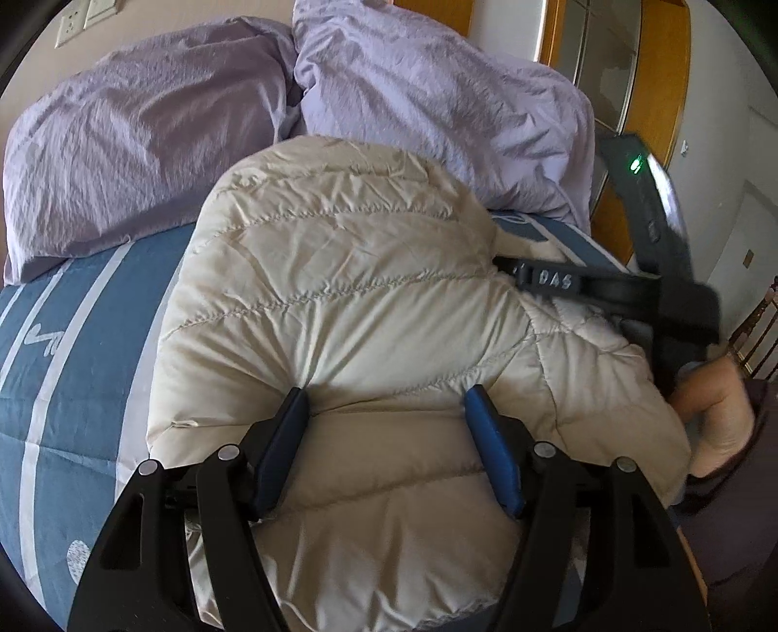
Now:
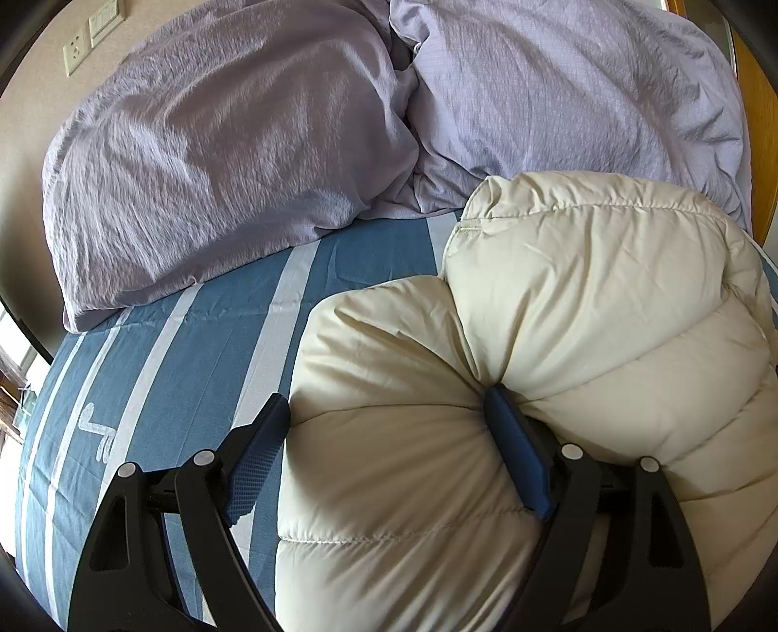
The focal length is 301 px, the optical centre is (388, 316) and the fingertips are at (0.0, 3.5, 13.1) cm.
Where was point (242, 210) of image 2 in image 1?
[176, 188]
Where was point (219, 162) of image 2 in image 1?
[167, 153]
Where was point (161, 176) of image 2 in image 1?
[126, 156]
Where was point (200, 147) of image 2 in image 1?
[158, 140]
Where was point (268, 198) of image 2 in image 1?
[194, 182]
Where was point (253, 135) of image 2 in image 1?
[192, 139]
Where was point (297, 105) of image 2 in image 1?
[222, 123]
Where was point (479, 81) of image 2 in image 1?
[335, 119]
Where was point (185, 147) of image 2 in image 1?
[149, 139]
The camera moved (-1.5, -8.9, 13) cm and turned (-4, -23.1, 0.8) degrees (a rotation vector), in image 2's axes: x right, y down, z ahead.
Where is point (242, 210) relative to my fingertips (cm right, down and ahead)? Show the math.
In image 1: (176, 188)
Lens distortion: too large to triangulate
Depth by eye ~ 21.7 cm
Right of the camera ~ -12.1 cm
Down from the camera ~ -8.7 cm
Offset = (right, down, depth) - fingertips = (-12.1, -8.7, 21.7) - (0.0, 3.5, 13.1) = (-12.1, -12.2, 8.6) cm
Between the fingers? no
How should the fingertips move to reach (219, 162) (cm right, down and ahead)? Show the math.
In image 1: (167, 153)
Lens distortion: too large to triangulate
Depth by eye ~ 19.4 cm
Right of the camera ~ -13.9 cm
Down from the camera ~ -12.6 cm
Offset = (right, down, depth) - fingertips = (-13.9, -12.6, 19.4) - (0.0, 3.5, 13.1) = (-13.9, -16.1, 6.3) cm
Between the fingers? no
